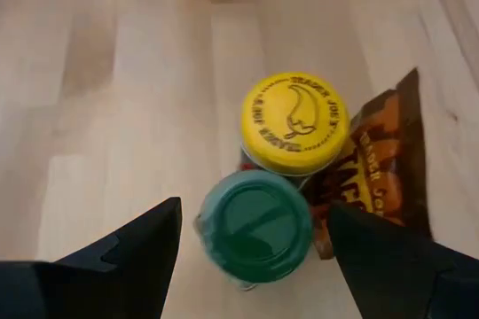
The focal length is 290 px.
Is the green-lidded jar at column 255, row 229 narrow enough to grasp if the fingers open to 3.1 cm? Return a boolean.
False
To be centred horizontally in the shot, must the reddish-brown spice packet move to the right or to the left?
Left.
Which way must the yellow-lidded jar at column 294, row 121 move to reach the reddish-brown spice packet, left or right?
Right.
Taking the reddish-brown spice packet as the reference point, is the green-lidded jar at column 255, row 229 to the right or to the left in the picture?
Left.
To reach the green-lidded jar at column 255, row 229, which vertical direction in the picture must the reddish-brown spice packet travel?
Down.
